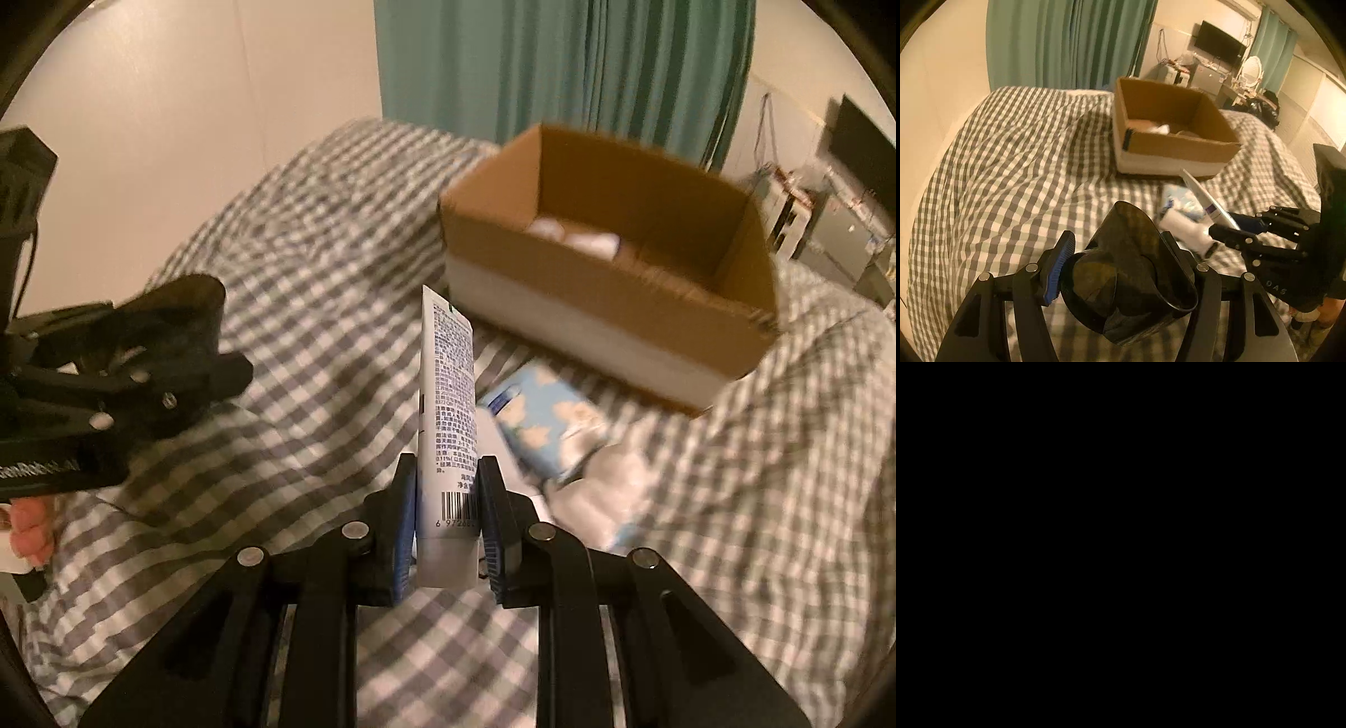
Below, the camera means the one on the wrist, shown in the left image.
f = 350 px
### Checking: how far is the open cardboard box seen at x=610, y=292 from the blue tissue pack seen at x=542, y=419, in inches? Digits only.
3.1

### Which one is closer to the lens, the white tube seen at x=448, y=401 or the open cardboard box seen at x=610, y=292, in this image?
white tube

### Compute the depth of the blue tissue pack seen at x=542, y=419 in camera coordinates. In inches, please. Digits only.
7.1

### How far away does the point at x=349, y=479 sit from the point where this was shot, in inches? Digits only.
7.2

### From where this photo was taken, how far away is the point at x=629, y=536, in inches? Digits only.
6.0

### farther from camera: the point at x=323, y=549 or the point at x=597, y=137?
point at x=597, y=137

